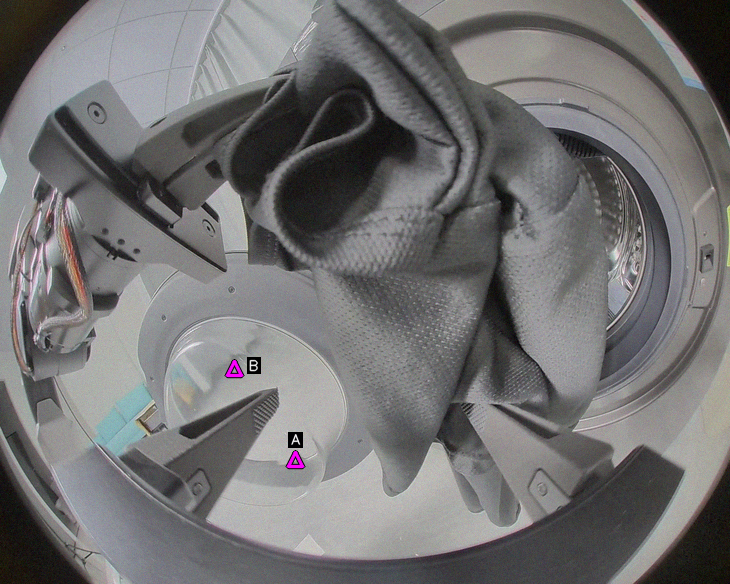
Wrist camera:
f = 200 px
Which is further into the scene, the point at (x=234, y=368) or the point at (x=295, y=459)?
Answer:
The point at (x=295, y=459).
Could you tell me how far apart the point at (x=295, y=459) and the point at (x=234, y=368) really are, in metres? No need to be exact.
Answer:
0.22 m.
